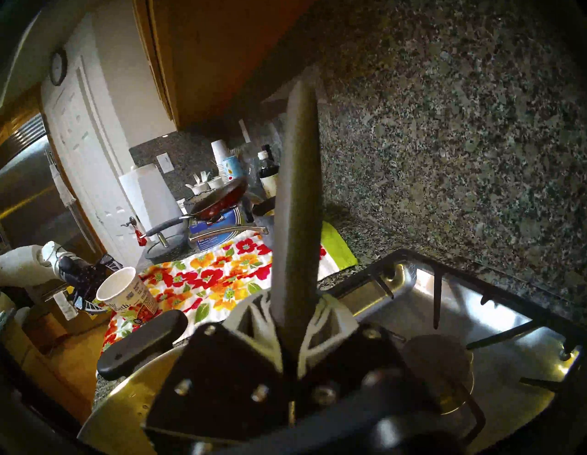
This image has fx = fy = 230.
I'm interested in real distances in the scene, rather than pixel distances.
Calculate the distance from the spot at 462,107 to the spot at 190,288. about 568 mm
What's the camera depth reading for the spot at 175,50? about 366 mm
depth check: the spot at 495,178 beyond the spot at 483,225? no
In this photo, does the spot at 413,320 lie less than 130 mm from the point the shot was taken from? no
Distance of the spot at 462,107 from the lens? about 230 mm
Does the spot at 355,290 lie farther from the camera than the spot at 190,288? no
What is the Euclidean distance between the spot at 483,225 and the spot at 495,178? about 71 mm
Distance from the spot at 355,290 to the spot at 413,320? about 87 mm
